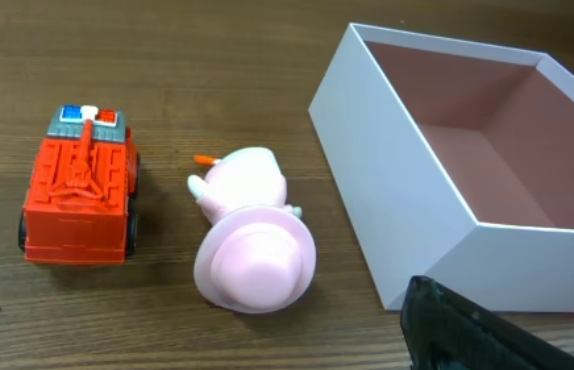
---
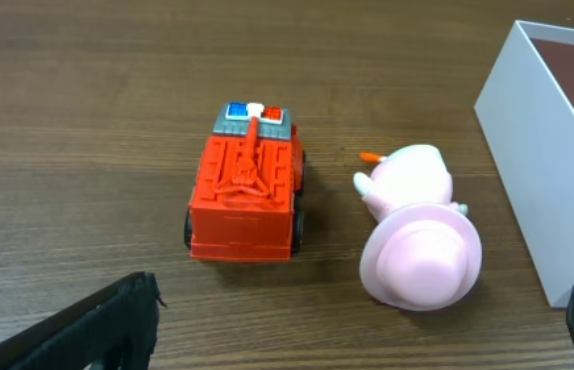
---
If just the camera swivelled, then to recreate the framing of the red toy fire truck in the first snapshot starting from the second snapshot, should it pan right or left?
Right
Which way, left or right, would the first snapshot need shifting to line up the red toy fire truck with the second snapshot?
Right
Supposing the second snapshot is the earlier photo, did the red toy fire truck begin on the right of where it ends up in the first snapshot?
Yes
